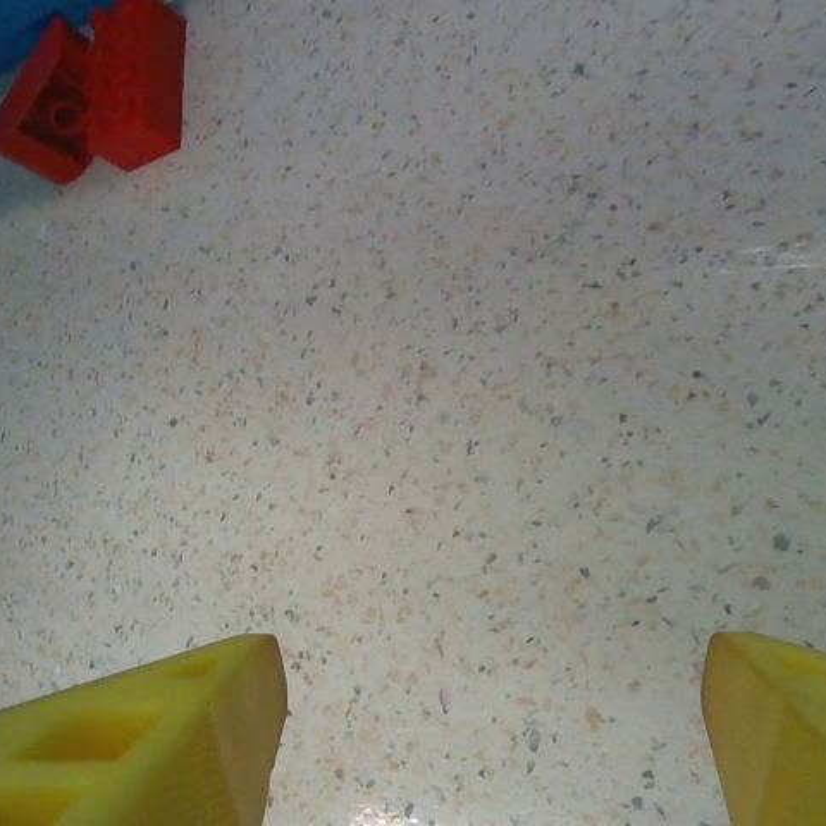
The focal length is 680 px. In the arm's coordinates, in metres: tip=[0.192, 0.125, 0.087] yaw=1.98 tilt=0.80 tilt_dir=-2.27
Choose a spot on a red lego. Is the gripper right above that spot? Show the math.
Red lego: pixel (104, 98)
Where the gripper would land: (630, 632)
Offset right in the picture ≈ -0.190 m
Offset up in the picture ≈ 0.201 m
Picture right, in the arm's axes = (cos(yaw), sin(yaw)) = (cos(1.98), sin(1.98)) = (-0.398, 0.917)
Picture up, in the arm's axes = (-sin(yaw), cos(yaw)) = (-0.917, -0.398)
Move = offset right * picture right + offset up * picture up = -0.190 * (-0.398, 0.917) + 0.201 * (-0.917, -0.398) = (-0.109, -0.254) m
New position = tip + move = (0.192, 0.125) + (-0.109, -0.254) = (0.083, -0.129) m
Distance to move = sqrt((-0.109)^2 + (-0.254)^2) = 0.276 m
Lined up (within 0.02 m)? 0.276 >= 0.02, so no
